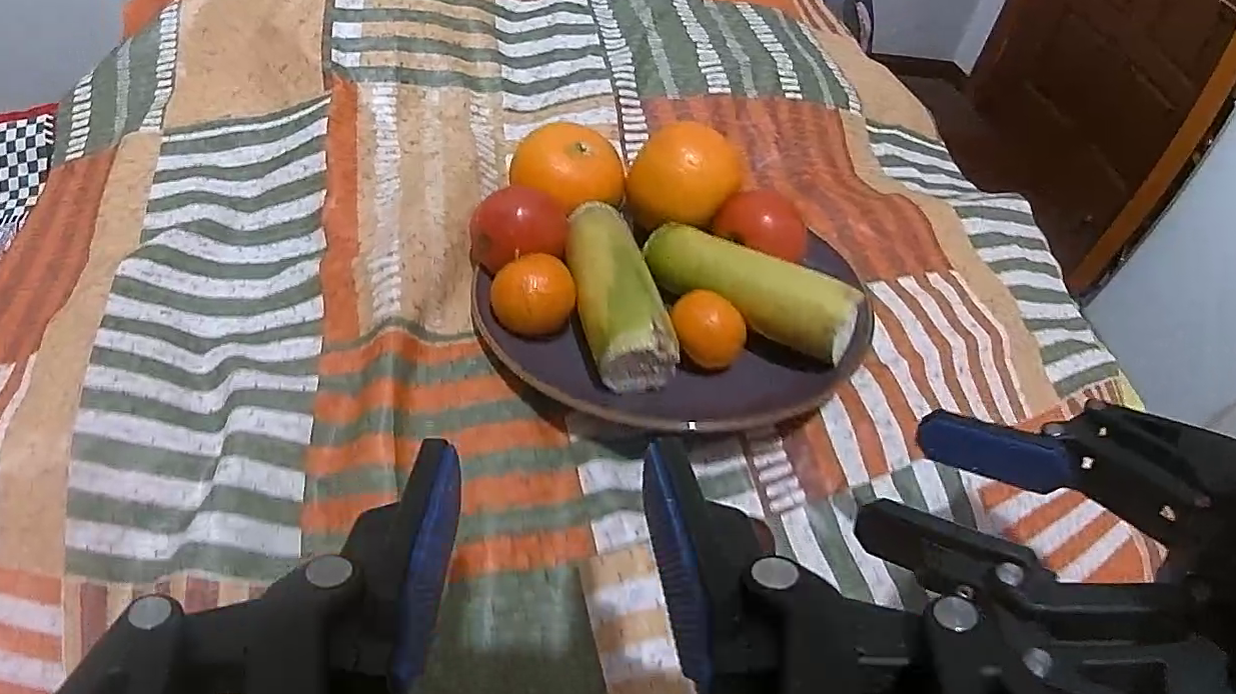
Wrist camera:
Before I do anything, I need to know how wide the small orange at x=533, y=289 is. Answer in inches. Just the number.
1.4
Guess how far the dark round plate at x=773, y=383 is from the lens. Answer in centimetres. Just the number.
25.1
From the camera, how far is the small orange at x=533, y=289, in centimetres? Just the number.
26.2
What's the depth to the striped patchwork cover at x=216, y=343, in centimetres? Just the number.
27.2
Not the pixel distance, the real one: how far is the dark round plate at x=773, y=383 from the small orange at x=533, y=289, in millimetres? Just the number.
111
